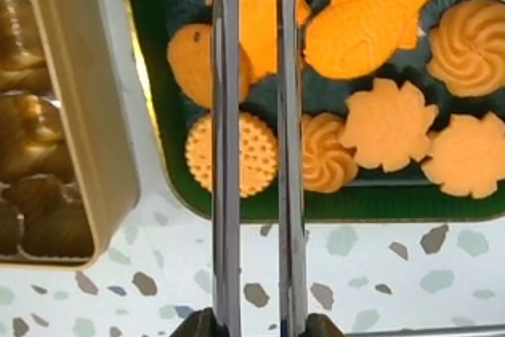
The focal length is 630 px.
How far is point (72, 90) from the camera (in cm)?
27.4
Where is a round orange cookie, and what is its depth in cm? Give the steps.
Location: (327, 162)
Edges: (327, 115), (331, 192)
Apparent size = √((331 - 327)² + (192 - 115)²) = 77 px
Real size ≈ 3.8 cm
Depth = focal length × real size / apparent size = 630 × 3.8 / 77 = 31.1 cm
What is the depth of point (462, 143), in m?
0.286
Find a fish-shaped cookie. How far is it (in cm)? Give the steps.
Location: (367, 21)
Edges: (331, 3), (417, 39)
Apparent size = √((417 - 331)² + (39 - 3)²) = 93 px
Real size ≈ 3.9 cm
Depth = focal length × real size / apparent size = 630 × 3.9 / 93 = 26.4 cm
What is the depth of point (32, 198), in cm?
33.0
